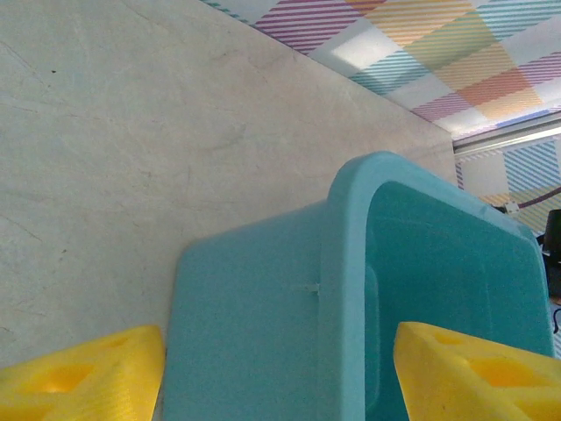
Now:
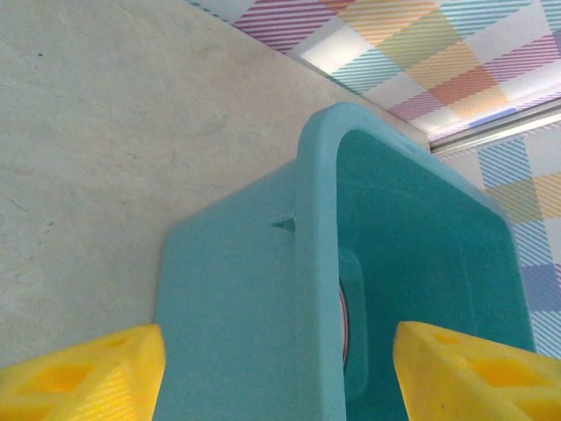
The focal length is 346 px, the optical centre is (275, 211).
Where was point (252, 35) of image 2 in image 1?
[273, 36]
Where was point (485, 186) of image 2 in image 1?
[509, 190]
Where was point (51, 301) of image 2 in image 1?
[64, 330]
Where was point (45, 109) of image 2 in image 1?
[58, 130]
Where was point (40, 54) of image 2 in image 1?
[54, 71]
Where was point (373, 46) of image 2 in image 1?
[401, 48]
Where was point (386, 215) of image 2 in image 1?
[407, 238]
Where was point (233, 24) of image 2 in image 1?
[253, 24]
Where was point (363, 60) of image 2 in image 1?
[389, 61]
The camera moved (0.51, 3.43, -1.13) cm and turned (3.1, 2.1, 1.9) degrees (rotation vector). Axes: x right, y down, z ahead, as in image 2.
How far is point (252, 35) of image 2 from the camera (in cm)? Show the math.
Same point in image 1: (273, 36)
Lens distortion: small
With the camera's turn undone = (273, 36) rotated by (-3.1, -2.1, -1.9) degrees = (255, 59)
Shift in y = 59 - 35 = 24 px
Pixels from centre = 59 - 211 = -152 px
Depth = (focal length * move down - pixels from centre * move ahead) / shift = (346 * 3.43 - (-152) * (-1.13)) / 24 = (1186.78 - 171.76) / 24 = 1015.02 / 24 = 42.3 cm
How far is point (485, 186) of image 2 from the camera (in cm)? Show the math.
Same point in image 1: (509, 190)
Lens distortion: small
With the camera's turn undone = (509, 190) rotated by (-3.1, -2.1, -1.9) degrees = (490, 202)
Shift in y = 202 - 186 = 16 px
Pixels from centre = 202 - 211 = -9 px
Depth = (focal length * move down - pixels from centre * move ahead) / shift = (346 * 3.43 - (-9) * (-1.13)) / 16 = (1186.78 - 10.17) / 16 = 1176.61 / 16 = 73.5 cm
